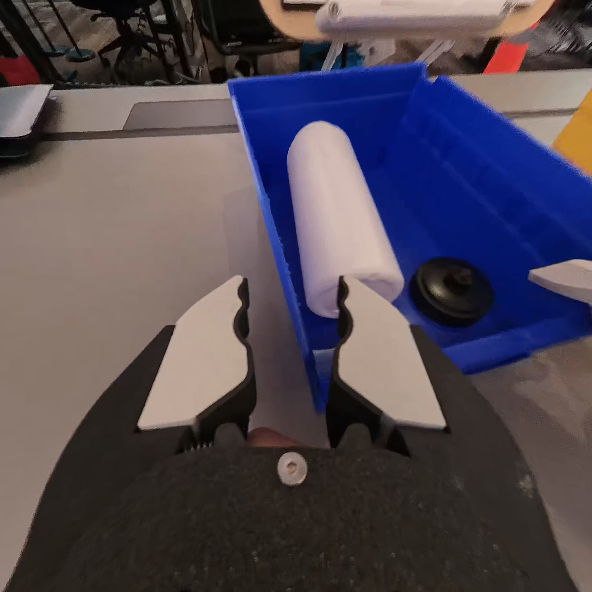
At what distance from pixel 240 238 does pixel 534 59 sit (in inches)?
147.33

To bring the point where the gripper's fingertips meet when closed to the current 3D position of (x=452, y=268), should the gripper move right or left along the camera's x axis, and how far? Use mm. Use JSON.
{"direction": "right", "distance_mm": 141}

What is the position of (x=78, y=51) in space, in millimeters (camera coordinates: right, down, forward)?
(-1998, -2244, 2278)

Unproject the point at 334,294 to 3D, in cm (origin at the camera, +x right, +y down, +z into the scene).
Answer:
(2.7, -0.1, 17.4)

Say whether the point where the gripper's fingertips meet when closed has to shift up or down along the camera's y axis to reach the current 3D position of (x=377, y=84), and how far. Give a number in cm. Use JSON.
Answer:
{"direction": "up", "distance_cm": 21.5}

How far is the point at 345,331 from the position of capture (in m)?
0.097

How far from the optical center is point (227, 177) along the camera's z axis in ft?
1.067

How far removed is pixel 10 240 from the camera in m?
0.266

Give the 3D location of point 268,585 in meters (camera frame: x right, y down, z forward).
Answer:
(-0.004, 0.043, 0.036)

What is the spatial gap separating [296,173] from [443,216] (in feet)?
0.527

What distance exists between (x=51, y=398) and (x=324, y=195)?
25.9 centimetres

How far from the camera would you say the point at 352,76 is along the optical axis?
0.830ft

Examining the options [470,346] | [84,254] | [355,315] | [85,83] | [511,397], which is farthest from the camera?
[85,83]

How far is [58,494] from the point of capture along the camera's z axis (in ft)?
0.160

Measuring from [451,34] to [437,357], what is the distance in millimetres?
410

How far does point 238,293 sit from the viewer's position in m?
0.109

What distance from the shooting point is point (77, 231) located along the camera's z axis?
27.3cm

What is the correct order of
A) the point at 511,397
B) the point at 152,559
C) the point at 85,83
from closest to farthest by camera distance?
the point at 152,559
the point at 511,397
the point at 85,83

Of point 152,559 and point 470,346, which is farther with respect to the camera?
point 470,346

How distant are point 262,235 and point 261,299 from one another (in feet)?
0.267

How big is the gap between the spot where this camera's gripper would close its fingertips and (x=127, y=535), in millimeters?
117

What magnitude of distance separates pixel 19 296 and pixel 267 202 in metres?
0.256

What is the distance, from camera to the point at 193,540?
0.040 metres

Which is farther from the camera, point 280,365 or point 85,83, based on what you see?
point 85,83

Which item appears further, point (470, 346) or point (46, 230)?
point (46, 230)

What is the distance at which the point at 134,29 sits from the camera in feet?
7.233

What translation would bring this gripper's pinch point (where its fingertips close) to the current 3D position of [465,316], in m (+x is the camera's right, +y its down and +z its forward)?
(0.139, 0.027, 0.058)
